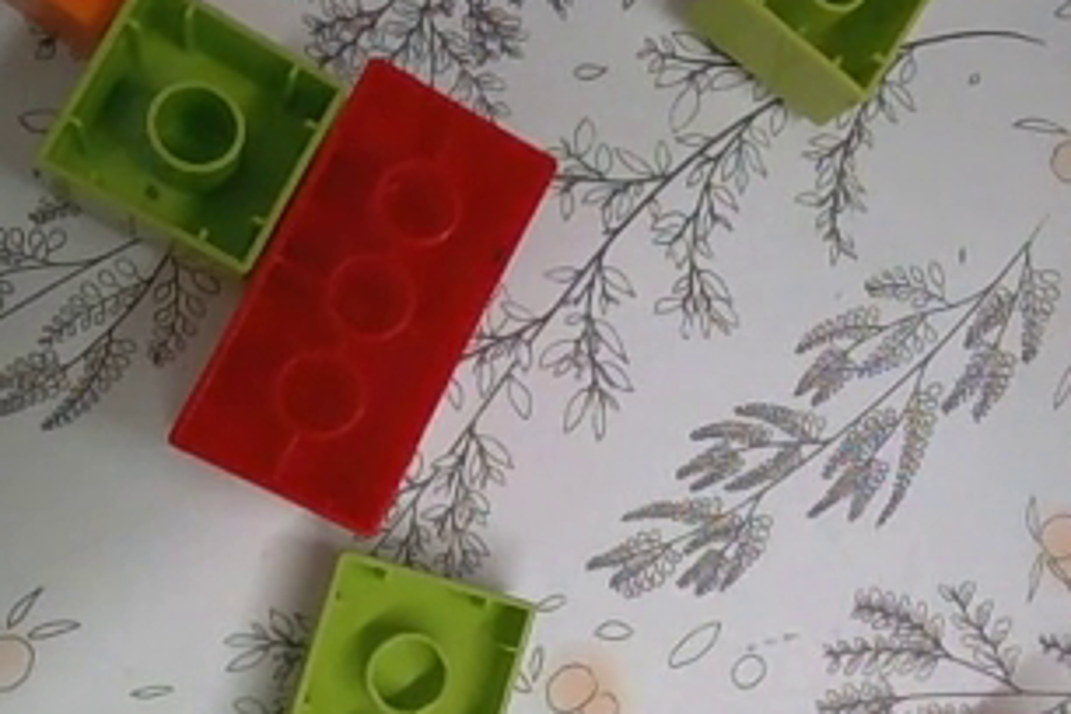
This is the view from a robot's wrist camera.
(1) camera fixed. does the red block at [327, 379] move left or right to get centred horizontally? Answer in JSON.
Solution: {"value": "right"}
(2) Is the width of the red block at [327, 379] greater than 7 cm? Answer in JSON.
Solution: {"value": false}
